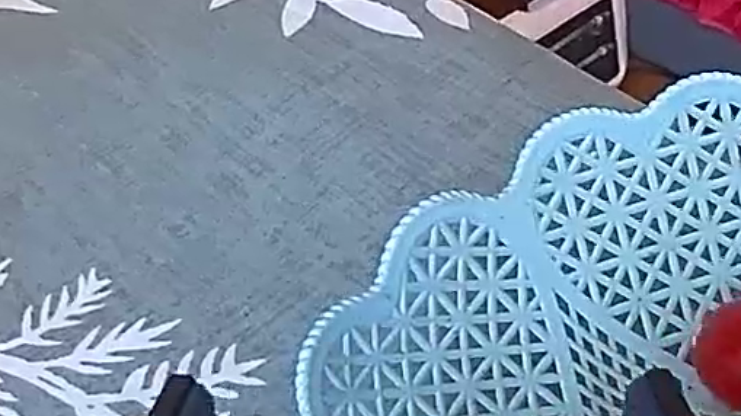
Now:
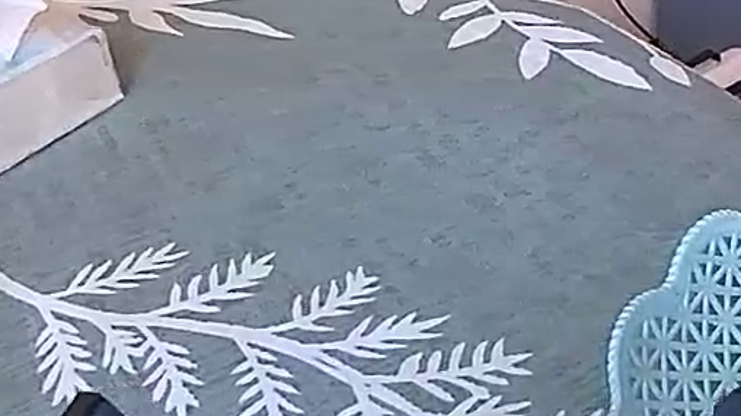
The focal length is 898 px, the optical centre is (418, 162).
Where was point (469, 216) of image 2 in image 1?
[210, 200]
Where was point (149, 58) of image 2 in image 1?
out of view
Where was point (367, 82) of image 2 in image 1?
[123, 54]
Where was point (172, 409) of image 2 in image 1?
out of view
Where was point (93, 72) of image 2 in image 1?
out of view
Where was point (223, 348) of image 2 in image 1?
out of view
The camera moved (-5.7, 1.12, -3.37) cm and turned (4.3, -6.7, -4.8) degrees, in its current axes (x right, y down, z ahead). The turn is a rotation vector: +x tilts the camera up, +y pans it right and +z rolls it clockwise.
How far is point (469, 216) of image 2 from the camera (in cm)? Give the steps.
Same point in image 1: (210, 200)
Lens distortion: small
Without the rotation = (210, 200) rotated by (-4.3, 6.7, 4.8) degrees = (312, 253)
Shift in x = 312 − 469 = -157 px
Pixels from centre = 312 − 418 = -106 px
Depth = (focal length × move right − pixels from centre × move ahead) ÷ shift = (898 × (-5.7) − (-106) × (-3.37)) ÷ (-157) = (-5118.6 − 357.22) ÷ (-157) = -5475.82 ÷ (-157) = 34.9 cm
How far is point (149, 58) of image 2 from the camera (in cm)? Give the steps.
Same point in image 1: out of view, so can't triangulate
Depth ≈ 46.1 cm
